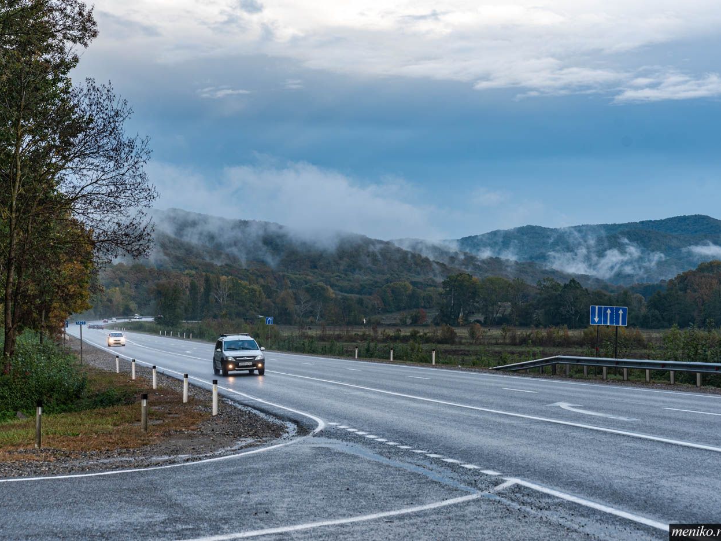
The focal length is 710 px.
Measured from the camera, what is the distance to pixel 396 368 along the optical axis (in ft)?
119

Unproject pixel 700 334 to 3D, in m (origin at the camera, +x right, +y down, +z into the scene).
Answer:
(15.35, 2.90, 32.43)

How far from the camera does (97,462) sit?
421 inches

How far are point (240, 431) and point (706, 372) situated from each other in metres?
16.5

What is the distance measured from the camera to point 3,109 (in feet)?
73.0

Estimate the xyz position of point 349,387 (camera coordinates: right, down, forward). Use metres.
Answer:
(-0.37, 3.91, 23.78)

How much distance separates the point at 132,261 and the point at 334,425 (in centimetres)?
1336

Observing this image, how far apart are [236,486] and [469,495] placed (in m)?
2.75

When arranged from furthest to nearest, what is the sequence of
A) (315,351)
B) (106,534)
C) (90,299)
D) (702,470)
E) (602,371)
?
1. (315,351)
2. (90,299)
3. (602,371)
4. (702,470)
5. (106,534)

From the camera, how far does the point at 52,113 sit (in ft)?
77.8

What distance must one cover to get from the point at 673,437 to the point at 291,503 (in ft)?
24.3

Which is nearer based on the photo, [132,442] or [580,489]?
[580,489]

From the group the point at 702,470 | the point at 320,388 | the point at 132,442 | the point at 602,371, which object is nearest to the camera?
the point at 702,470

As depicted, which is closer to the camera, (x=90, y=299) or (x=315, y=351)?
(x=90, y=299)

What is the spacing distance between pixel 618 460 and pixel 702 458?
46.3 inches

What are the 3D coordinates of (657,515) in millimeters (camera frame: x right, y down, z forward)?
(2829, 2335, 6829)

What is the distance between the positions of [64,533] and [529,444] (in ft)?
24.2

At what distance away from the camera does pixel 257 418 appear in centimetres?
1636

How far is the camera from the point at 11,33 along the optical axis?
57.0 ft

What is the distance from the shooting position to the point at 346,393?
21.7m

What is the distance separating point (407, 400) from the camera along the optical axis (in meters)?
19.0

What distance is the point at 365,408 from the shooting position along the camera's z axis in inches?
679

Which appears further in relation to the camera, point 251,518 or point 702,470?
point 702,470
